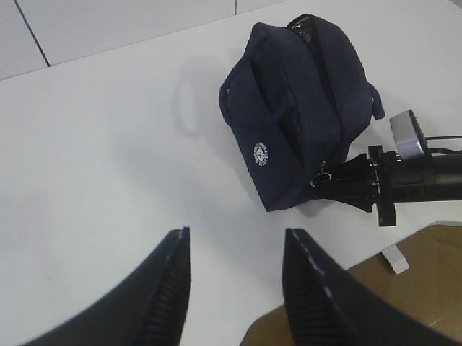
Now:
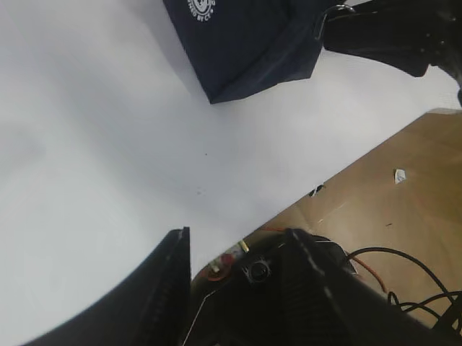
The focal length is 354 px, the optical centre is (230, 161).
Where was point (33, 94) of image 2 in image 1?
[160, 190]
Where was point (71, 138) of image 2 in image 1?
[177, 216]
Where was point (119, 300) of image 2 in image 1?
on the gripper
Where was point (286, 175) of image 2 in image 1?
hidden
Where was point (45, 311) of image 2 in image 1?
hidden
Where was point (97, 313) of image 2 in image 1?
on the gripper
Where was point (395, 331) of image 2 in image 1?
on the gripper
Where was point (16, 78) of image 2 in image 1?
[152, 181]
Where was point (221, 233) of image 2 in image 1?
[266, 287]
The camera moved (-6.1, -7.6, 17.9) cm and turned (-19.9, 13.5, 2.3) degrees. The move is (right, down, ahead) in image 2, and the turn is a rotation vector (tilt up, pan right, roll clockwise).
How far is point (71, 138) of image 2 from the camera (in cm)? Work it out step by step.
In image 1: (177, 216)
Lens distortion: small
With the camera's turn undone = (177, 216) rotated by (19.9, -13.5, -2.3) degrees = (85, 95)
Parallax in y = 95 - 138 = -43 px
Pixels from centre = 95 - 161 = -66 px
Depth = (focal length * move down - pixels from centre * move ahead) / parallax = (354 * (-7.6) - (-66) * 17.9) / (-43) = (-2690.4 - (-1181.4)) / (-43) = -1509 / (-43) = 35.1 cm
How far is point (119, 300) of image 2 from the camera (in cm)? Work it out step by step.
In image 1: it moves with the camera, so can't triangulate
Depth by eye ≈ 7.6 cm
